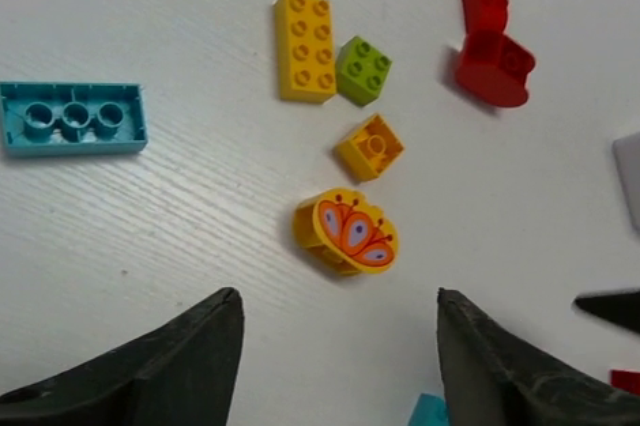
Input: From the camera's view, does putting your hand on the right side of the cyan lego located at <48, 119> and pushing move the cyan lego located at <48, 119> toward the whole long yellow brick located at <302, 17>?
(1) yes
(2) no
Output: 2
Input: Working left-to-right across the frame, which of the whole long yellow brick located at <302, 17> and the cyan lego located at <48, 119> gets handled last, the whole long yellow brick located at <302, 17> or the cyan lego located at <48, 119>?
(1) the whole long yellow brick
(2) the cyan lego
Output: 1
